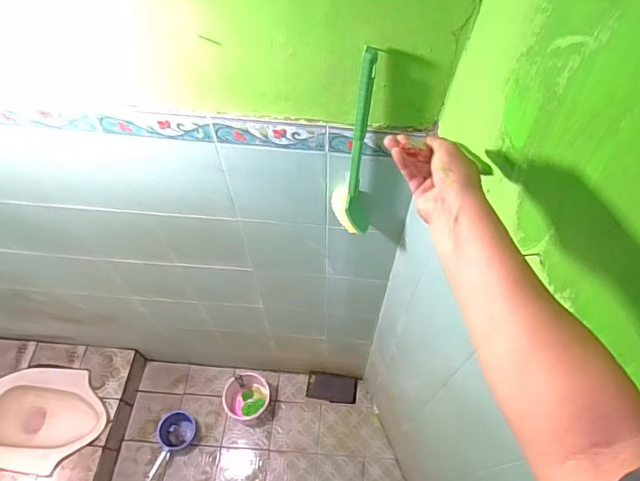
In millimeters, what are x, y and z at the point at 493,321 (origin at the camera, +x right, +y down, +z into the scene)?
(146, 68, 388)

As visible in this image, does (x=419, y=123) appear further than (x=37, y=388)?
No

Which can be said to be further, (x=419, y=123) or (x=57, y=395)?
(x=57, y=395)

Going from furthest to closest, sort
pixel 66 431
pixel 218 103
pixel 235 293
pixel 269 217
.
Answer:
pixel 66 431
pixel 235 293
pixel 269 217
pixel 218 103

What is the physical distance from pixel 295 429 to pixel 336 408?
0.677 ft

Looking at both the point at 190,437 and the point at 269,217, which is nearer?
the point at 269,217

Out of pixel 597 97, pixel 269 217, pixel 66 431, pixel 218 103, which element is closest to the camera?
pixel 597 97

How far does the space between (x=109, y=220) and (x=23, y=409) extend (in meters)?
1.311

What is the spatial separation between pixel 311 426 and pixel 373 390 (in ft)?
1.091

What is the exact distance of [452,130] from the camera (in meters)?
0.782

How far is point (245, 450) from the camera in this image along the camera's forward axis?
2137 mm

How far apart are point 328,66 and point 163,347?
69.08 inches

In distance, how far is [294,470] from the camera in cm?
209.2

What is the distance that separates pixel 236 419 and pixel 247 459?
0.582ft

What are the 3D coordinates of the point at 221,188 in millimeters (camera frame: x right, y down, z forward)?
(-229, -122, 1135)

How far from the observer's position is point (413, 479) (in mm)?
1953

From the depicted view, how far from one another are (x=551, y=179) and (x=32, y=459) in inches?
89.20

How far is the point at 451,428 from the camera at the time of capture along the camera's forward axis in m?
1.262

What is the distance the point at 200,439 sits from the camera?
2131 mm

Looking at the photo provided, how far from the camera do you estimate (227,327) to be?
1.779 meters

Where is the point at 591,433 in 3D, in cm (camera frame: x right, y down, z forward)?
(18.6, 13.2, 31.0)

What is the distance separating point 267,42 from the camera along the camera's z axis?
705mm

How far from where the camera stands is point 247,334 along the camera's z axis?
1826 mm
